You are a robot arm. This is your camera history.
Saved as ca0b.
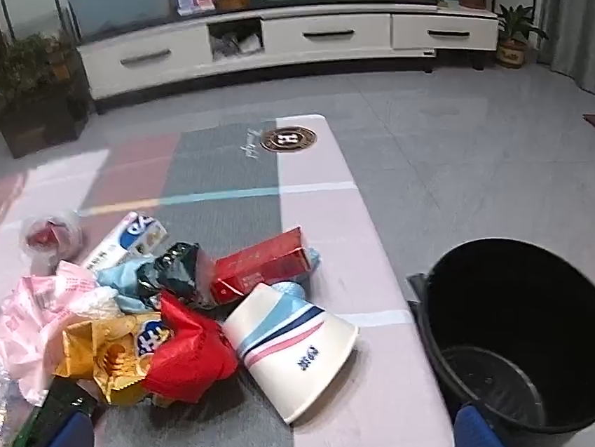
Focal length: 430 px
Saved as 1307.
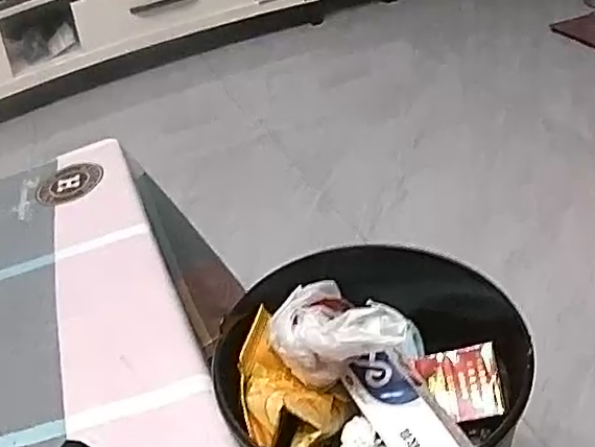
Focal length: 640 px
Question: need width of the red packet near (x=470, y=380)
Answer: about 5.3 cm

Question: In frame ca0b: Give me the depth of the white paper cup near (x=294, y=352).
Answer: about 30.6 cm

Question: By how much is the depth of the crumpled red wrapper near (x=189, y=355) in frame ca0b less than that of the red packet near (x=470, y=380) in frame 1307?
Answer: 19.3 cm

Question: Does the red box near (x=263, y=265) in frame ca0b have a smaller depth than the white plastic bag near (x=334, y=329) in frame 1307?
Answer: yes

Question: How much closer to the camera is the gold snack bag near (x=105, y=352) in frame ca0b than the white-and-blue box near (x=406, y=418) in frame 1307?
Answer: 15.6 cm

